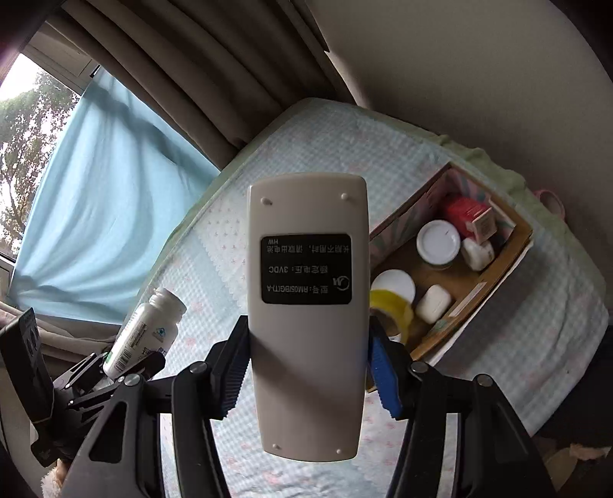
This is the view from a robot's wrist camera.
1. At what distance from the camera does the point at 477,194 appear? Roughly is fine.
27 centimetres
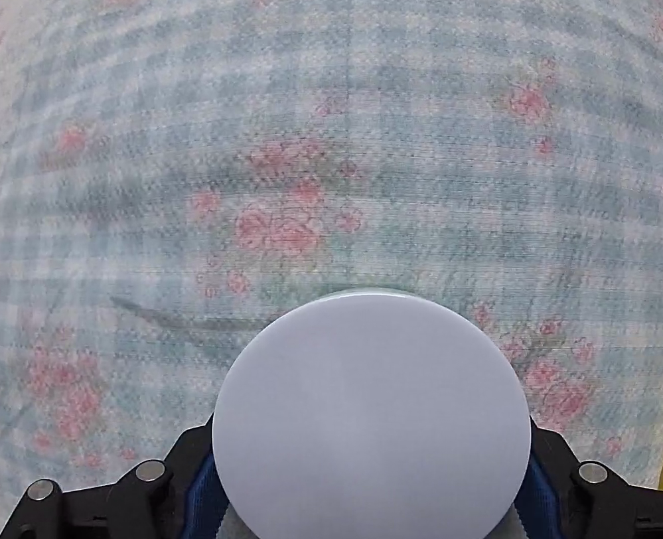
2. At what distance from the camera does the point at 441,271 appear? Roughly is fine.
11 centimetres
